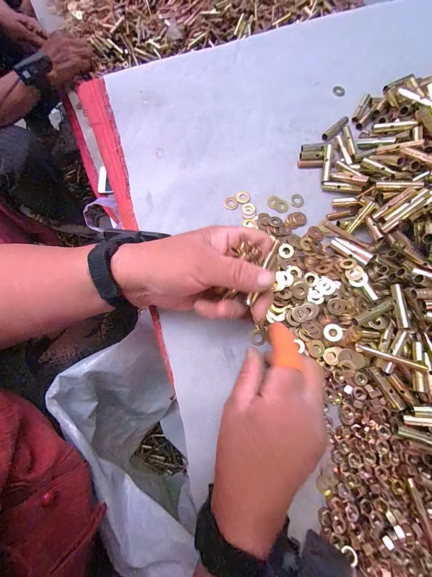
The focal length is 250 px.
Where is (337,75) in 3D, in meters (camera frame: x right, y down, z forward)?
(0.174, -0.304, 0.359)

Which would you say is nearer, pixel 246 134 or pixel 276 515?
pixel 276 515

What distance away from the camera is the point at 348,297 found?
0.256 metres

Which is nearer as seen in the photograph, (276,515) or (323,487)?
(276,515)

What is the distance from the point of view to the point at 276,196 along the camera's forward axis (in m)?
0.306

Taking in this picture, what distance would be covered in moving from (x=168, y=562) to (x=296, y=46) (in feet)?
2.204

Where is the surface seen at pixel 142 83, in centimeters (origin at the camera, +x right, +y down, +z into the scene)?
(-9.7, -27.1, 33.3)

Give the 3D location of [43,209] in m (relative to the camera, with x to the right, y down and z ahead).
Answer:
(-0.446, -0.205, 0.649)

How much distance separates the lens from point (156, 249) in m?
0.204

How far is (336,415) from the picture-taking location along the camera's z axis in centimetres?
24.4

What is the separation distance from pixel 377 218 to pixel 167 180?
242 mm

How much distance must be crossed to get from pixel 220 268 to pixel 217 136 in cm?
22.2

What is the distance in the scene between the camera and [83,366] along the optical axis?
31.8cm

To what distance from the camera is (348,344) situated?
0.248 metres

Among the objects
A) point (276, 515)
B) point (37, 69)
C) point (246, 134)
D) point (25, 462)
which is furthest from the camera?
point (37, 69)

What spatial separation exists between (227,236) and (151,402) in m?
0.397

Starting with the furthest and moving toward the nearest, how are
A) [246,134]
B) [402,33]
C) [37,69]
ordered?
[37,69]
[402,33]
[246,134]

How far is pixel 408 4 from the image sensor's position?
39.3 cm

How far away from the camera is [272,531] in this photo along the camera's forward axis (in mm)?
173

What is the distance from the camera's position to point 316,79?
35.7 centimetres

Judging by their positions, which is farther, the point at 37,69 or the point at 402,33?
the point at 37,69

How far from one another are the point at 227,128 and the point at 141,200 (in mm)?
150

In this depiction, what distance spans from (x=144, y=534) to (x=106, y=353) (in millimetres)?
200
